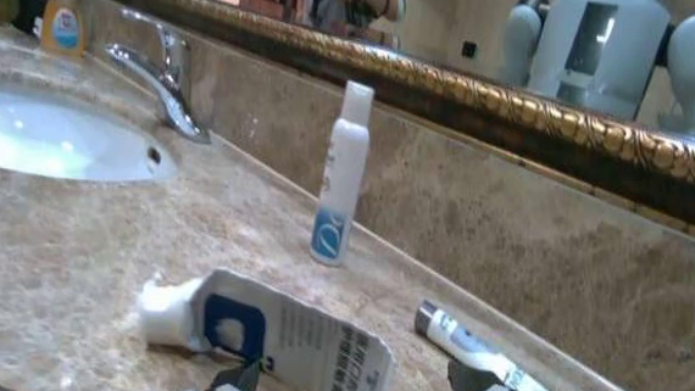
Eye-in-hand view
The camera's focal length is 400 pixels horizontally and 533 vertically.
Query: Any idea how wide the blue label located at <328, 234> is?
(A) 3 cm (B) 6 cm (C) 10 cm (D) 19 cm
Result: A
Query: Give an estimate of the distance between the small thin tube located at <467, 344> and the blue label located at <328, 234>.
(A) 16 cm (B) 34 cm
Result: A
